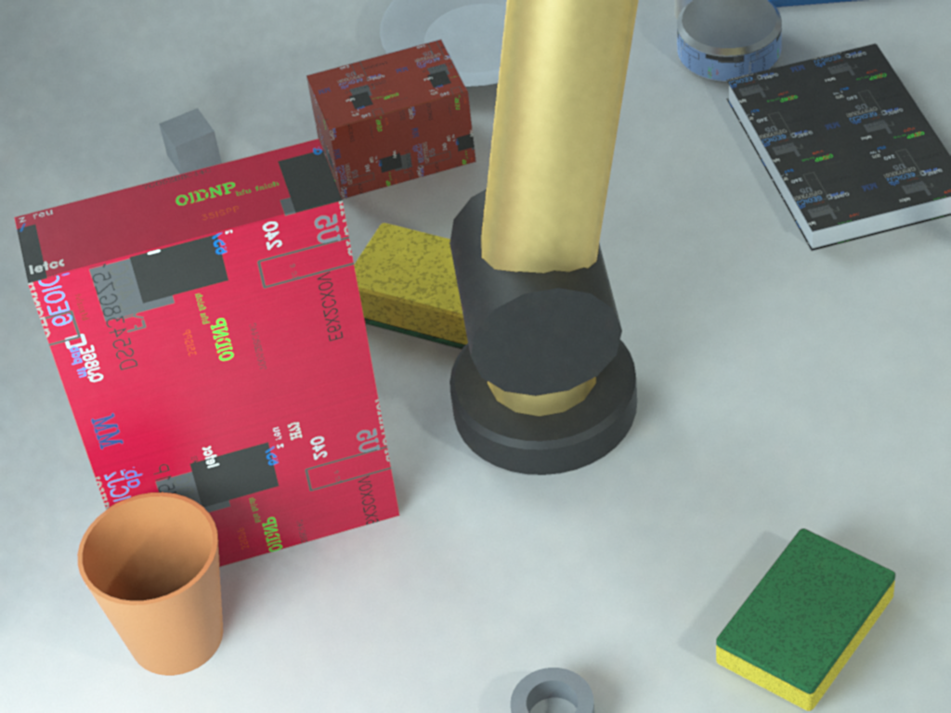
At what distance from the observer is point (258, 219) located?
1.20 metres

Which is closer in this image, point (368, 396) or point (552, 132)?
point (552, 132)

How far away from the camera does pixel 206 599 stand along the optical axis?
4.258 feet

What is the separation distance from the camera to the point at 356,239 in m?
1.60

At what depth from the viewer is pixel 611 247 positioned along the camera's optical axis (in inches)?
62.01

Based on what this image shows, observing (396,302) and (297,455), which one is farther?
(396,302)

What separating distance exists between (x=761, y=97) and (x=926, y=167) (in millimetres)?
149

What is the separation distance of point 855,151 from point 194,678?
2.123 ft

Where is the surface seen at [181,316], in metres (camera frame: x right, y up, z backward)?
(-0.173, 0.024, -1.229)

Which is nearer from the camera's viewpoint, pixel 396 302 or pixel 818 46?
pixel 396 302

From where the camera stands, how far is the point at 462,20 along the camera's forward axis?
5.817ft

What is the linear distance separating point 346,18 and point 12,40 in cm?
29.4

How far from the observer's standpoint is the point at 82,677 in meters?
1.35

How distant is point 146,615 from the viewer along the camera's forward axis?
4.184 ft

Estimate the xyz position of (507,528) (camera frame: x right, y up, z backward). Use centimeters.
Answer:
(2.2, -11.6, -140.0)

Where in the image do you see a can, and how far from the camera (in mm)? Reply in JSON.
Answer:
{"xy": [728, 37], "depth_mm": 1678}

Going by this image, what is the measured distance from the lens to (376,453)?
1.36 m

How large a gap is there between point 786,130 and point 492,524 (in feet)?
1.40

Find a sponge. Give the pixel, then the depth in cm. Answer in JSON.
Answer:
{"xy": [805, 618], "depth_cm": 129.8}
